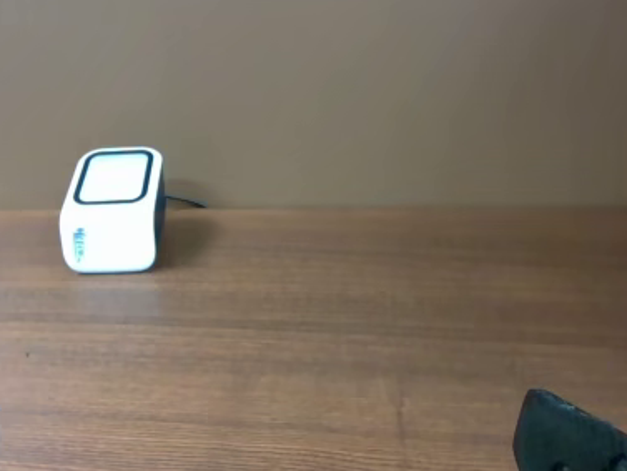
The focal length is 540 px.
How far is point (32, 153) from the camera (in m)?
0.645
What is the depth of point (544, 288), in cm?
46.8
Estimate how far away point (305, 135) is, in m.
0.608
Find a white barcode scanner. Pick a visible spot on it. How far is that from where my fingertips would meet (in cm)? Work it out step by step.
Where the fingertips would meet: at (255, 414), depth ≈ 9.5 cm
White barcode scanner: at (112, 220), depth ≈ 50.1 cm
Ahead = object depth - fingertip depth = 50.1 - 9.5 = 40.6 cm
Right of the fingertips ≈ -13.3 cm
Down from the fingertips ≈ -3.1 cm
Total distance = sqrt(ahead^2 + right^2 + down^2) = sqrt(40.6^2 + (-13.3)^2 + (-3.1)^2) = 42.8 cm
